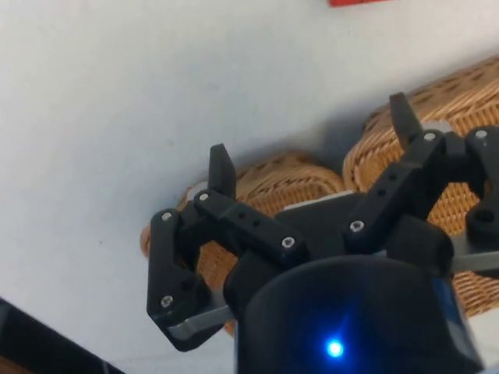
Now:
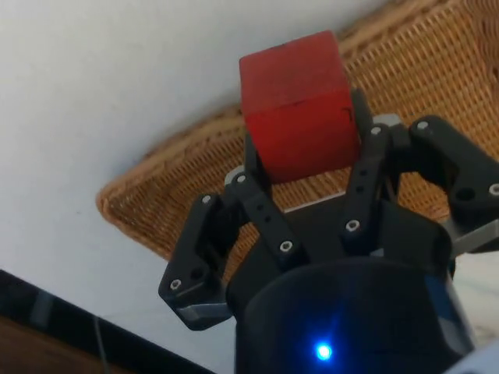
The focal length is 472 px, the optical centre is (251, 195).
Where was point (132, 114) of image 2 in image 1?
[186, 151]
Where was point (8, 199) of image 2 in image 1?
[29, 224]
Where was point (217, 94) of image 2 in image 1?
[276, 139]
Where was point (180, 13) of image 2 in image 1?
[263, 60]
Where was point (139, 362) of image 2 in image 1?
out of view
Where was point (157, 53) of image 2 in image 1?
[228, 95]
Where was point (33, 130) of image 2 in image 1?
[78, 157]
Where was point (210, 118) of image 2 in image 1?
[265, 162]
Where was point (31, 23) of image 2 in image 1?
[109, 53]
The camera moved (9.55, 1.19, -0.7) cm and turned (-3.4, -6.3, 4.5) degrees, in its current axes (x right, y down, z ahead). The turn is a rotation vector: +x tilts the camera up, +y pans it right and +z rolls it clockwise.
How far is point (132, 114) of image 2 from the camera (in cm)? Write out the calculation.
In image 1: (186, 151)
Lens distortion: small
With the camera's turn undone = (186, 151) rotated by (3.4, 6.3, -4.5) degrees = (234, 126)
Disparity in x = 234 - 132 = 102 px
Pixels from centre = 234 - 251 = -17 px
Depth = (focal length · move right - pixels from centre · move ahead) / disparity = (472 · 9.55 - (-17) · (-0.7)) / 102 = (4507.6 - 11.9) / 102 = 4495.7 / 102 = 44.1 cm
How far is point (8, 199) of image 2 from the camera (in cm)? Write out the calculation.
In image 1: (29, 224)
Lens distortion: small
With the camera's turn undone = (29, 224) rotated by (3.4, 6.3, -4.5) degrees = (92, 210)
Disparity in x = 92 - 8 = 84 px
Pixels from centre = 92 - 251 = -159 px
Depth = (focal length · move right - pixels from centre · move ahead) / disparity = (472 · 9.55 - (-159) · (-0.7)) / 84 = (4507.6 - 111.3) / 84 = 4396.3 / 84 = 52.3 cm
